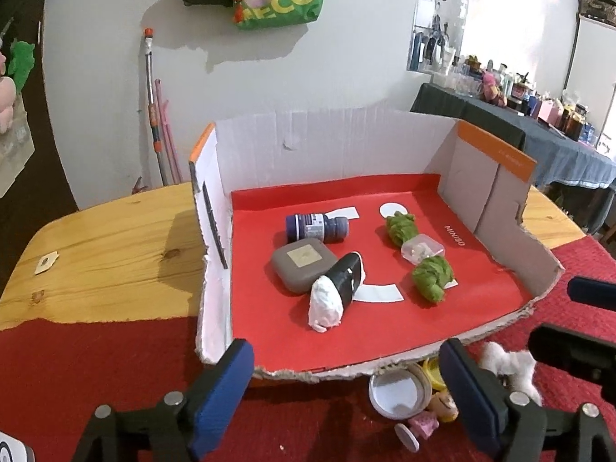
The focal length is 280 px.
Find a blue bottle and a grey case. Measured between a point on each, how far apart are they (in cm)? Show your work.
Blue bottle: pixel (316, 228), depth ~ 24.7 cm
Grey case: pixel (302, 264), depth ~ 21.7 cm
Difference in the image plane ~ 3.4 cm
Depth difference = 24.7 - 21.7 = 3.0 cm
Distance = sqrt(difference in the image plane**2 + depth difference**2) = sqrt(3.4**2 + 3.0**2) = 4.5 cm
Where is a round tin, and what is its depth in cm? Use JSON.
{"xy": [398, 391], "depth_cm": 16.9}
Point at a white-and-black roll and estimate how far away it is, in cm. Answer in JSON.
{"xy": [339, 294], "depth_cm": 18.7}
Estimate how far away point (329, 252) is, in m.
0.23
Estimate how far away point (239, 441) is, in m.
0.14
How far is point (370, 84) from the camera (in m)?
1.08
